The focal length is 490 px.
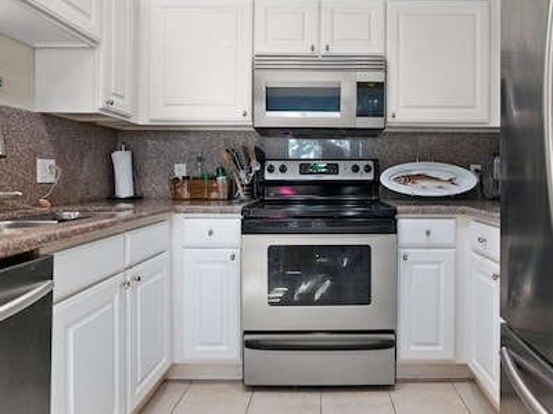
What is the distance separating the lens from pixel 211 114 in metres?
2.75

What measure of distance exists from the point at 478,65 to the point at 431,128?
41 cm

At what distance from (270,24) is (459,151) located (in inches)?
53.8

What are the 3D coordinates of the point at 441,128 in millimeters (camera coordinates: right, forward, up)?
(952, 2732, 453)

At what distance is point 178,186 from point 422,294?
5.03 ft

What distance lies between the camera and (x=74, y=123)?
2678mm

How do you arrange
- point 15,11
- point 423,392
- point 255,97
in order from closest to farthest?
1. point 15,11
2. point 423,392
3. point 255,97

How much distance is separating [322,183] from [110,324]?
153 cm

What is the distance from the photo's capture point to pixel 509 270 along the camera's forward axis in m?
1.06

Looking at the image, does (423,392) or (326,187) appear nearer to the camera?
(423,392)

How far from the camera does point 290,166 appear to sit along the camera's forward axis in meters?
2.87

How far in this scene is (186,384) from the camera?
8.09ft

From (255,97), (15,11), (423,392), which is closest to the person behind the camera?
(15,11)

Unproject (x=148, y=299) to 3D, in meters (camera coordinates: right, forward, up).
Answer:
(-0.54, 2.12, -0.40)

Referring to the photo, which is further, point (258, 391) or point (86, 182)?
point (86, 182)

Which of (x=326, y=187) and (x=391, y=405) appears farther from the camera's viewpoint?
(x=326, y=187)

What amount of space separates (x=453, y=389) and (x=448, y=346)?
0.68 ft

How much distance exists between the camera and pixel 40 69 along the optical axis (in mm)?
2350

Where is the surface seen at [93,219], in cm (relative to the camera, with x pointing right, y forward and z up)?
(-60, 167, -4)

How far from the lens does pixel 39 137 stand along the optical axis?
237 cm

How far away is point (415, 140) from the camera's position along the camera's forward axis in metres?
2.99

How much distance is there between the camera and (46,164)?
241 cm

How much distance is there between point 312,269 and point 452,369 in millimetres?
894
